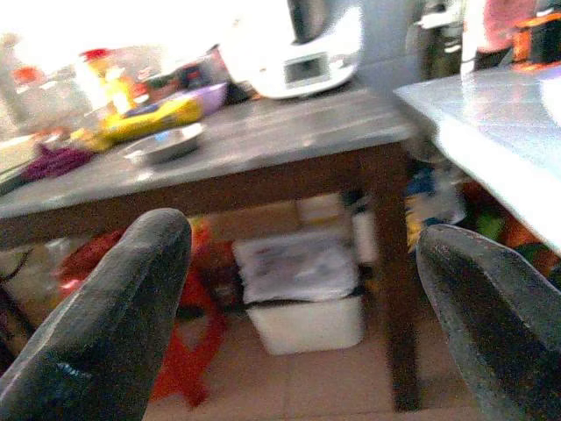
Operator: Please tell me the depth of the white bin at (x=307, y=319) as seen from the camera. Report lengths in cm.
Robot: Depth: 96.2cm.
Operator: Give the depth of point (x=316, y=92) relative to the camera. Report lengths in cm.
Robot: Estimated at 83.3cm.
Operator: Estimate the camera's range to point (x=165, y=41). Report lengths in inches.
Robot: Somewhere near 43.1in.
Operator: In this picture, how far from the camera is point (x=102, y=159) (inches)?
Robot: About 30.5in.
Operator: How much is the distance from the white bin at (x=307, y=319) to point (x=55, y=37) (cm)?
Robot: Around 116.1cm, point to point.
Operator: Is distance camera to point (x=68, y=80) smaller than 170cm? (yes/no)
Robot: Yes.
